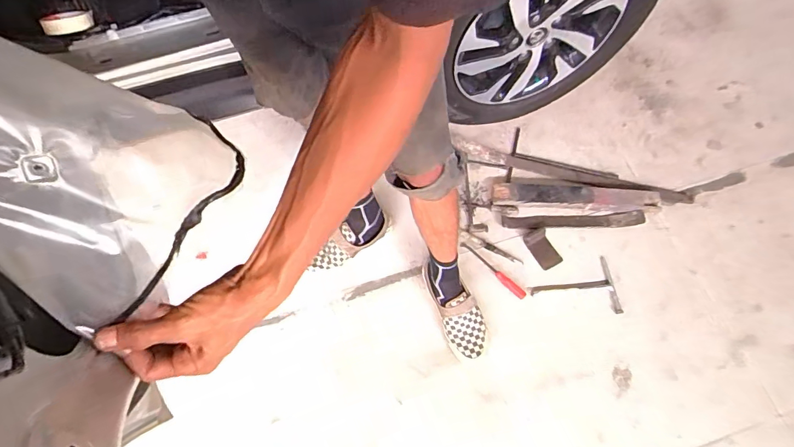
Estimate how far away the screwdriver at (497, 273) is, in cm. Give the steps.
Opposite edges: (461, 243), (525, 297)
Physical span across the line of sight ≈ 22.1 cm
Apparent span = √((525 - 461)² + (297 - 243)²) = 84 px
Focal length ≈ 440 px
Distance from the camera = focal length × physical span / apparent span = 440 × 22.1 / 84 = 115.8 cm
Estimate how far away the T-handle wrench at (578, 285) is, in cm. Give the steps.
Opposite edges: (527, 288), (615, 288)
Physical span across the line of sight ≈ 22.7 cm
Apparent span = 615 - 527 = 88 px
Distance from the camera = focal length × physical span / apparent span = 440 × 22.7 / 88 = 113.5 cm
